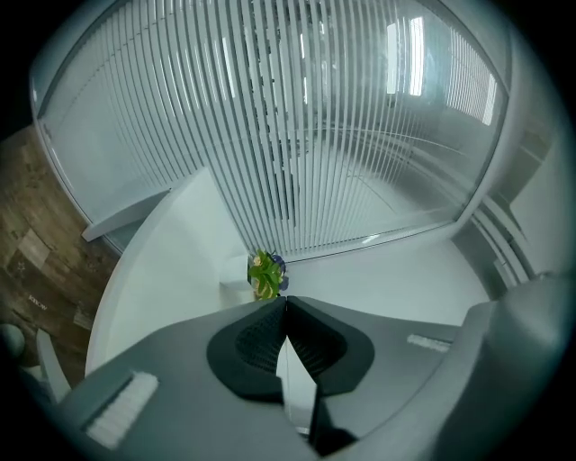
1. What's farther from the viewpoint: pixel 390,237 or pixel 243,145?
Pixel 390,237
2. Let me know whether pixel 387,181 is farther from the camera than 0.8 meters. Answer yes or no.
No
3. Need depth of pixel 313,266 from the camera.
0.691 meters
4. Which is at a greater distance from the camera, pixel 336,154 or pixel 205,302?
Pixel 336,154
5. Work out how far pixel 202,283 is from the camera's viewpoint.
0.210 meters
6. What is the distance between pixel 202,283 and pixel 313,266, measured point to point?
0.569 meters
